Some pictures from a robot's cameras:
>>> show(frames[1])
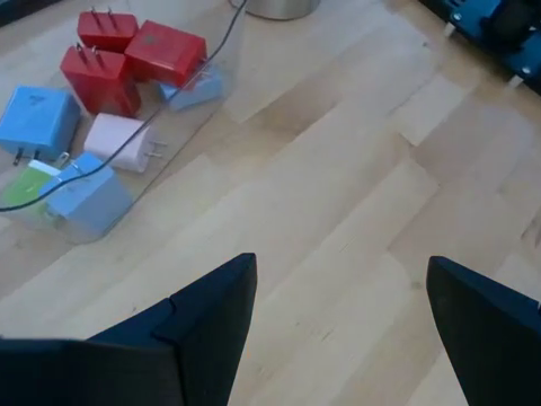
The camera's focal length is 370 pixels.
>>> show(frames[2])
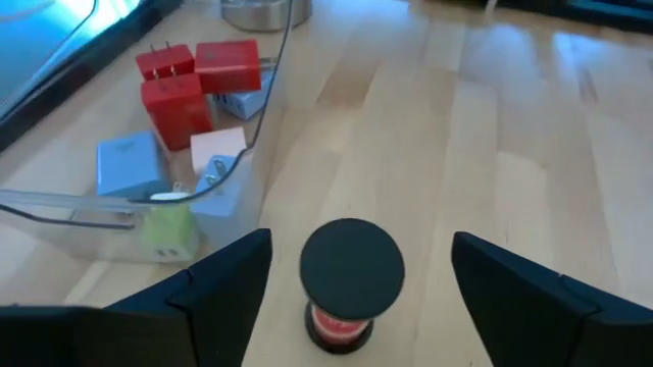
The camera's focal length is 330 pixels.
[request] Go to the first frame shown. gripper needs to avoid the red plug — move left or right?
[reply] right
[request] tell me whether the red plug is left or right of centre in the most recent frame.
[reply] left
